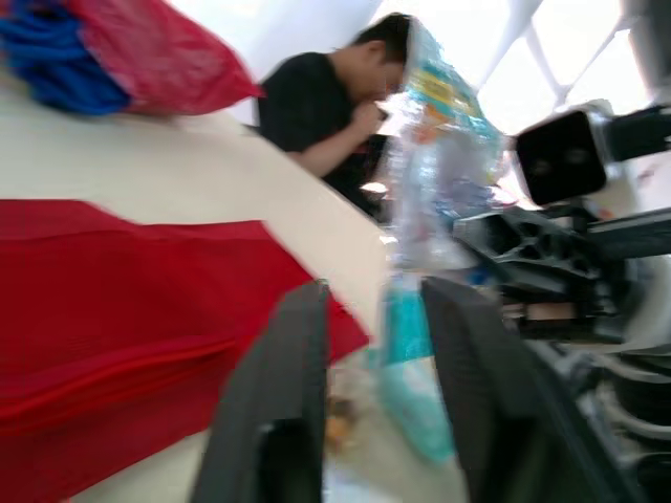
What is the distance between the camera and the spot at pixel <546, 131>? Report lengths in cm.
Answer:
about 19.2cm
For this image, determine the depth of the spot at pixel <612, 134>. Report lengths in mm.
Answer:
about 179mm
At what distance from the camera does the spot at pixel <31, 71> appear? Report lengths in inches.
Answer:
about 14.8in
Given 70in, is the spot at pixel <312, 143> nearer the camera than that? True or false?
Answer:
true
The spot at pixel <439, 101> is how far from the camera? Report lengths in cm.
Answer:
about 13.6cm
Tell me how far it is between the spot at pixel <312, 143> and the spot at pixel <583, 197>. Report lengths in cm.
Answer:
about 77.9cm
